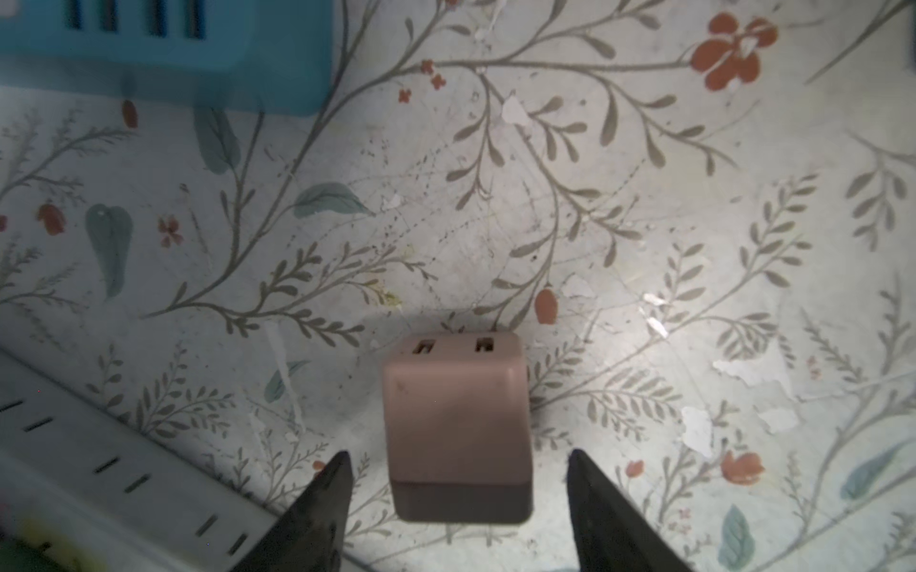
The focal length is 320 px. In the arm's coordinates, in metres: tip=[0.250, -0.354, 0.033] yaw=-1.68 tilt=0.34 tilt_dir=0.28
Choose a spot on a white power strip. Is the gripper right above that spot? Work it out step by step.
White power strip: at (116, 503)
Going straight down, the gripper lands at: (456, 472)
Error right in the picture ≈ -0.117 m
Error up in the picture ≈ -0.020 m
Picture right, in the arm's axes = (cos(yaw), sin(yaw)) = (cos(-1.68), sin(-1.68)) = (-0.109, -0.994)
Picture up, in the arm's axes = (-sin(yaw), cos(yaw)) = (0.994, -0.109)
Move = error right × picture right + error up × picture up = -0.117 × (-0.109, -0.994) + (-0.020) × (0.994, -0.109) = (-0.007, 0.118) m
Goal = tip + move = (0.250, -0.354) + (-0.007, 0.118) = (0.243, -0.236) m
Distance to move = √((-0.007)² + 0.118²) = 0.118 m
Lined up (within 0.02 m)? 0.118 ≥ 0.02, so no
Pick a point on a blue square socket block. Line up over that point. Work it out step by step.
Blue square socket block: at (230, 54)
Going straight down, the gripper lands at: (456, 472)
Error right in the picture ≈ -0.049 m
Error up in the picture ≈ 0.101 m
Picture right, in the arm's axes = (cos(yaw), sin(yaw)) = (cos(-1.68), sin(-1.68)) = (-0.109, -0.994)
Picture up, in the arm's axes = (-sin(yaw), cos(yaw)) = (0.994, -0.109)
Move = error right × picture right + error up × picture up = -0.049 × (-0.109, -0.994) + 0.101 × (0.994, -0.109) = (0.106, 0.038) m
Goal = tip + move = (0.250, -0.354) + (0.106, 0.038) = (0.356, -0.316) m
Distance to move = √(0.106² + 0.038²) = 0.113 m
Already lined up (within 0.02 m)? 0.113 ≥ 0.02, so no
